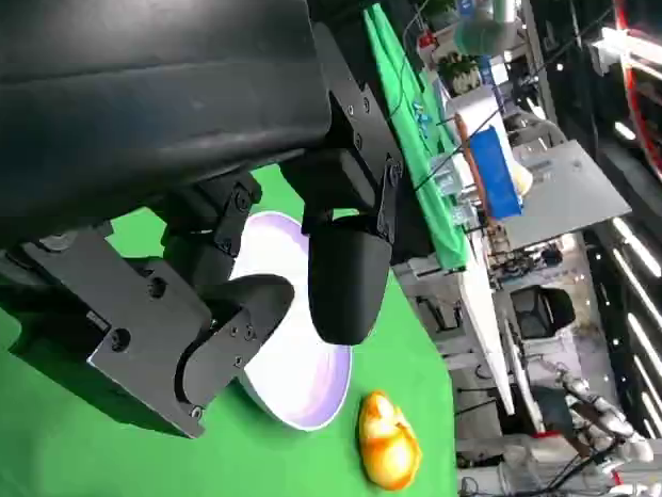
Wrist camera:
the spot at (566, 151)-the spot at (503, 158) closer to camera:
The spot at (503, 158).
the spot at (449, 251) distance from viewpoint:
1.08 m.
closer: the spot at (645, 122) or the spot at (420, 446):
The spot at (420, 446).
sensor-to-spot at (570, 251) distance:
4.52 m.
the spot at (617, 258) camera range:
4.20 m.
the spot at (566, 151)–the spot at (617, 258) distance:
3.37 m.
